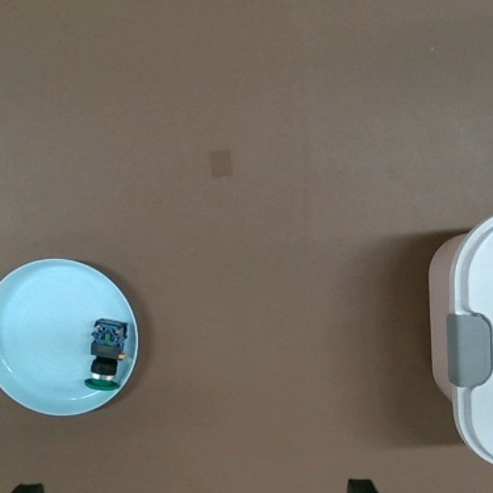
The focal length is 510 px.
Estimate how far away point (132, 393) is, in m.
0.612
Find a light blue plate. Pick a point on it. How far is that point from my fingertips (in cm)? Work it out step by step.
Where the fingertips would meet: at (199, 490), depth ≈ 16.4 cm
Light blue plate: at (41, 312), depth ≈ 60.0 cm
Ahead = object depth - fingertip depth = 60.0 - 16.4 = 43.6 cm
Right of the fingertips ≈ -21.4 cm
Down from the fingertips ≈ -4.5 cm
Distance = sqrt(ahead^2 + right^2 + down^2) = sqrt(43.6^2 + (-21.4)^2 + (-4.5)^2) = 48.8 cm
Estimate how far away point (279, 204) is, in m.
0.581
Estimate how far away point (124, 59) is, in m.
0.564
